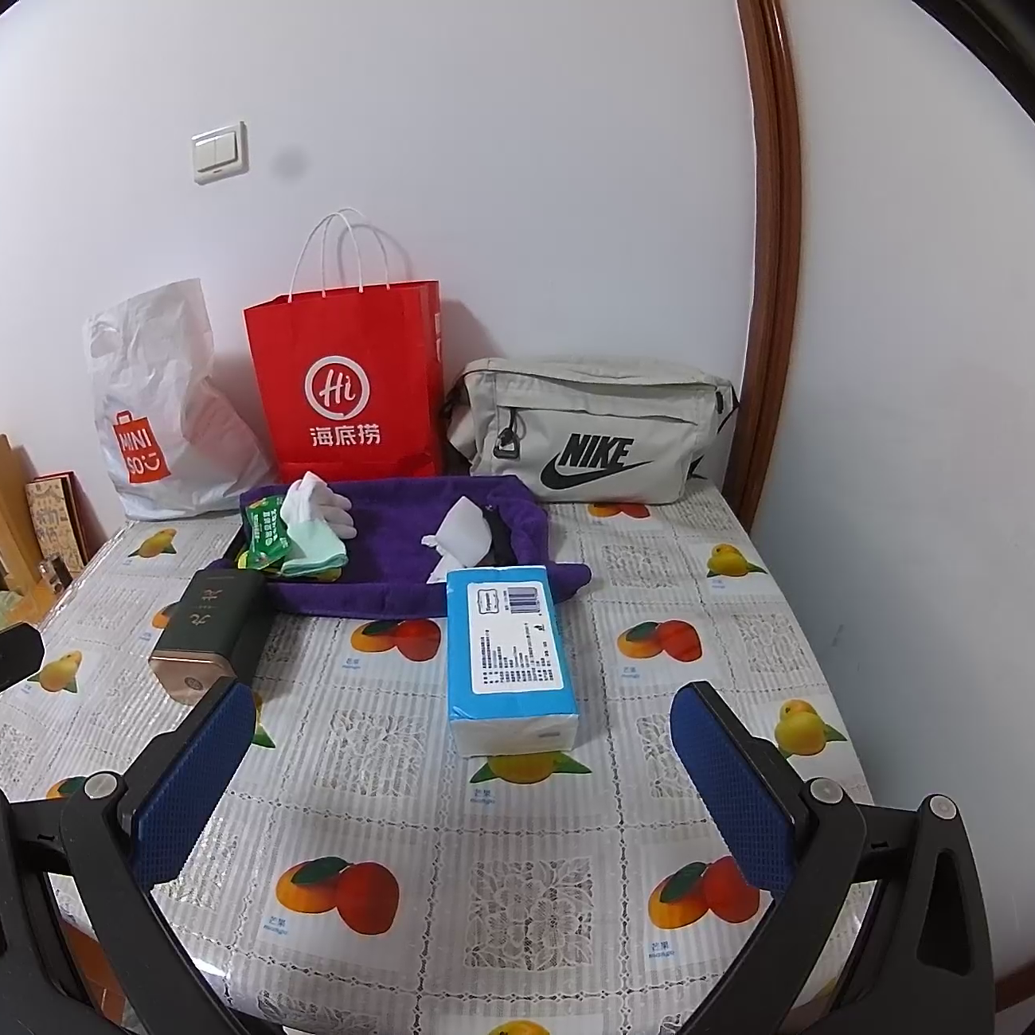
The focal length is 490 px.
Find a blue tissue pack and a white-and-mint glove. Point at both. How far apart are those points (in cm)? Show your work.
Blue tissue pack: at (508, 658), depth ≈ 35.1 cm
White-and-mint glove: at (319, 526), depth ≈ 50.2 cm
Gap across the image ≈ 21.0 cm
Depth gap = 50.2 - 35.1 = 15.1 cm
Total distance = √(gap across the image² + depth gap²) = √(21.0² + 15.1²) = 25.9 cm
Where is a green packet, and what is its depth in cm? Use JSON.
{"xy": [265, 532], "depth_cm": 50.8}
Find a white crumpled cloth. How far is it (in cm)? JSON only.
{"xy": [464, 534], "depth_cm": 49.4}
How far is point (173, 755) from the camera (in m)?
0.073
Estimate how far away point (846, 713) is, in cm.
46.6
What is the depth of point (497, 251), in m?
0.587
